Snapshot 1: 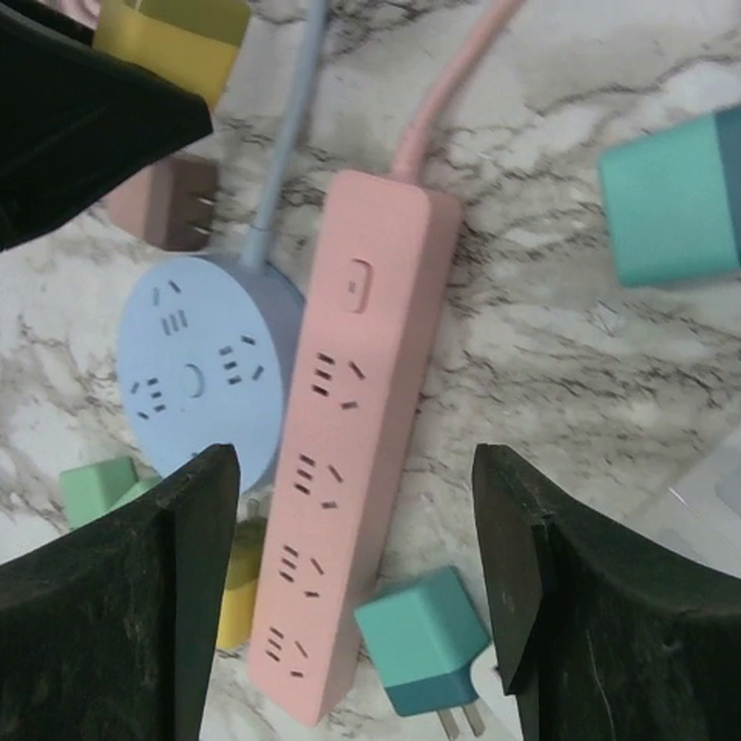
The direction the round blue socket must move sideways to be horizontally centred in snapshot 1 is right.
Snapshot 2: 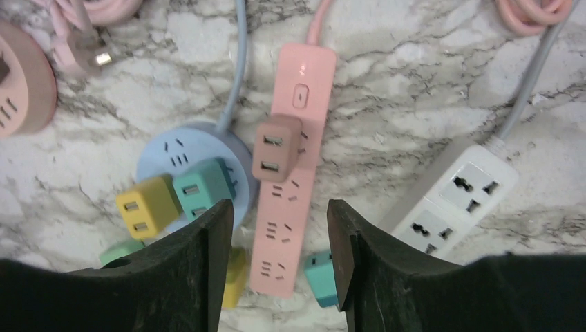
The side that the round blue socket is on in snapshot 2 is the left.
